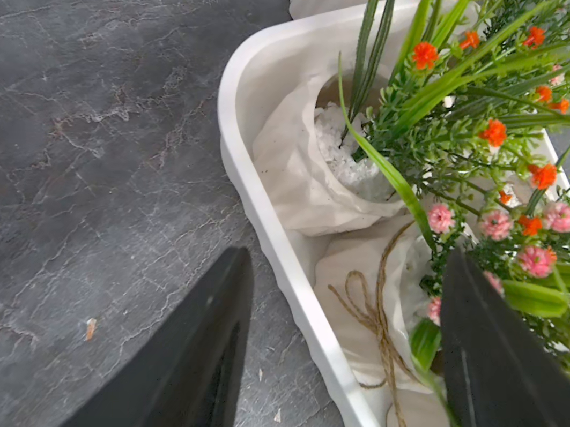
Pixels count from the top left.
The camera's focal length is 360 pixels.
Prompt: What depth would a depth sensor at the camera report for point [91, 154]? Give it in meters. Roughly is fine. Answer in JSON.
Response: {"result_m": 0.23}

Prompt: What's the z-distance of point [429, 97] from the camera? Give it in meters. Roughly is fine. Answer in JSON.
Response: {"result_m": 0.15}

Prompt: Which is nearer in depth, point [294, 47] or point [516, 343]? Answer in JSON.
Response: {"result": "point [516, 343]"}

Prompt: what is distance of point [51, 178] to the camera
Give it in meters. Roughly is fine. Answer in JSON.
Response: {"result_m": 0.21}

